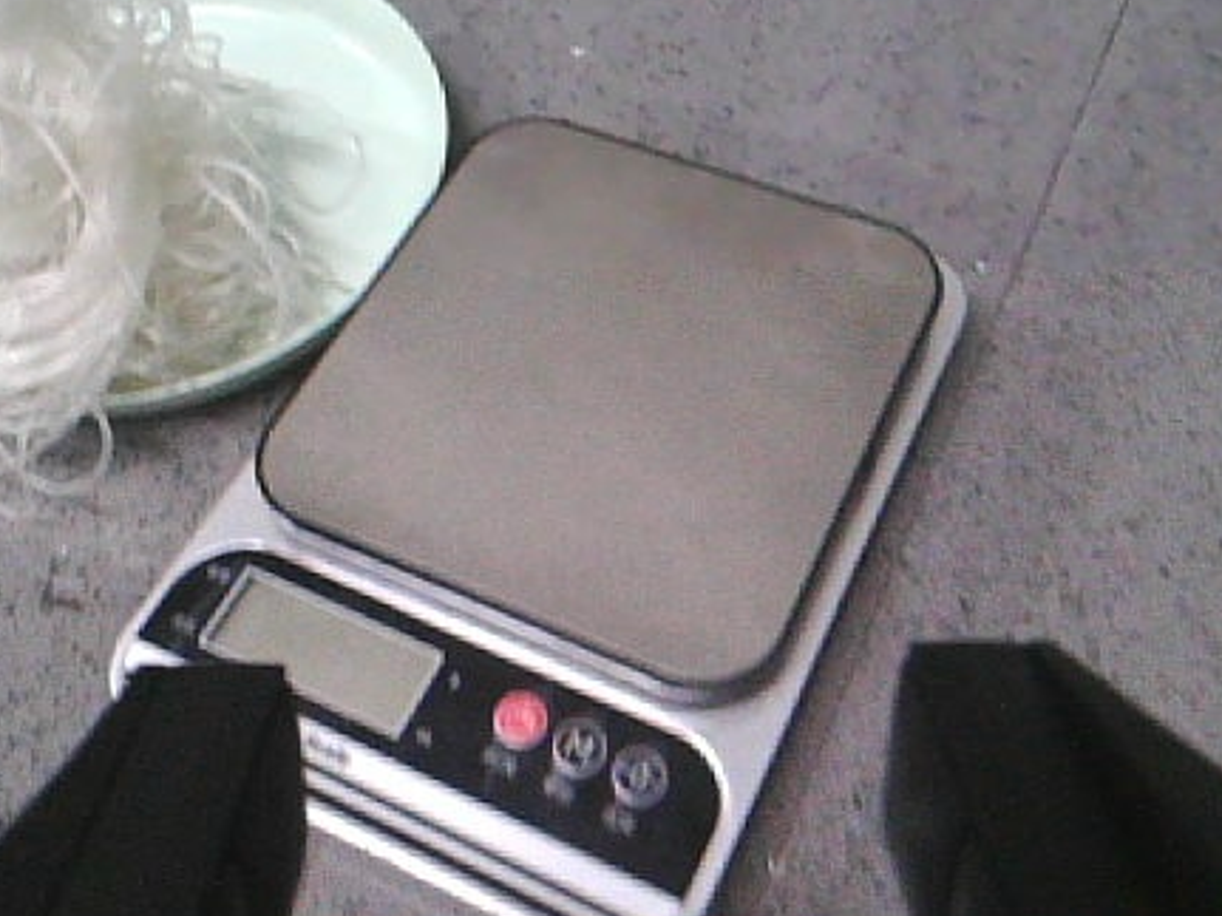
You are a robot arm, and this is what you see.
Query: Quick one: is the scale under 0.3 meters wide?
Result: Yes
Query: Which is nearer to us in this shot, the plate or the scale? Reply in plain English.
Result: That's the scale.
